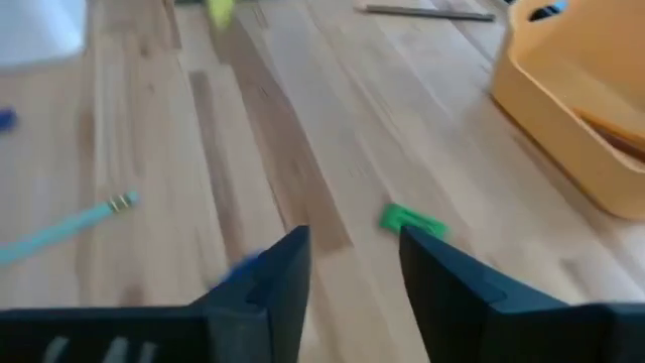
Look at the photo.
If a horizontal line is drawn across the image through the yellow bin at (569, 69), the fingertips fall below it.
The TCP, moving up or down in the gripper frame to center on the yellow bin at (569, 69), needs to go 5 cm up.
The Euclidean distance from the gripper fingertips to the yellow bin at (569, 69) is 37 cm.
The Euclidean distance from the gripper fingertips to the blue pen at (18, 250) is 26 cm.
